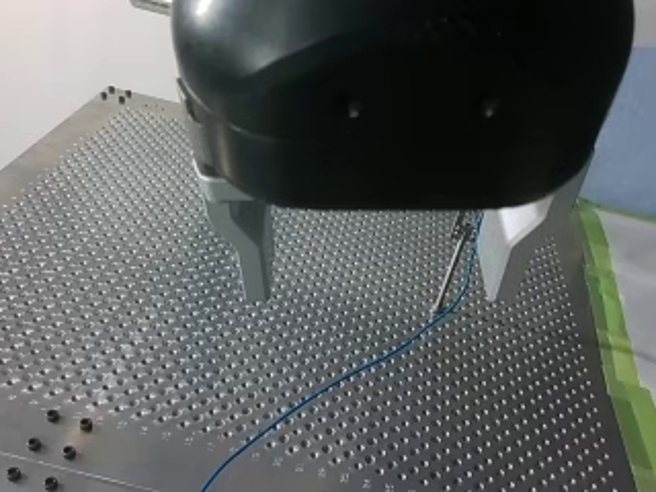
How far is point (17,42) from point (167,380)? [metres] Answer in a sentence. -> The direct distance between point (17,42) and point (167,380) works out to 1.326m.
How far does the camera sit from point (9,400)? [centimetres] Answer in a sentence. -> The estimated depth of point (9,400) from the camera is 54.3cm.
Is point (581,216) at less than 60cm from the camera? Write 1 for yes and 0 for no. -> 0
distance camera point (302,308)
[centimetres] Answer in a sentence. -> From the viewpoint of this photo, point (302,308) is 70.9cm away.
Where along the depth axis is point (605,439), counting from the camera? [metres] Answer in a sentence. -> In this image, the depth of point (605,439) is roughly 0.624m.
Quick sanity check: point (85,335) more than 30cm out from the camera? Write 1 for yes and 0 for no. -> 1
